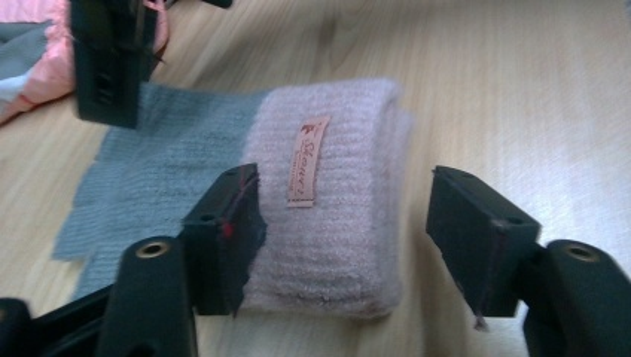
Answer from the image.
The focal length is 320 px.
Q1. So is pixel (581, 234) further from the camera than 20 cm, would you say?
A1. No.

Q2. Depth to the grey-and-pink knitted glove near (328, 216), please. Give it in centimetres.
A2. 10.5 cm.

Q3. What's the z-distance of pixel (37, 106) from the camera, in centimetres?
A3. 24.7 cm.

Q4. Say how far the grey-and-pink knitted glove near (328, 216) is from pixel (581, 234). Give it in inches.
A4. 3.1 in.

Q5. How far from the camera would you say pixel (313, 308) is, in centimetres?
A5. 10.4 cm.

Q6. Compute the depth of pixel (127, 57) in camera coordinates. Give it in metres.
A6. 0.126 m.

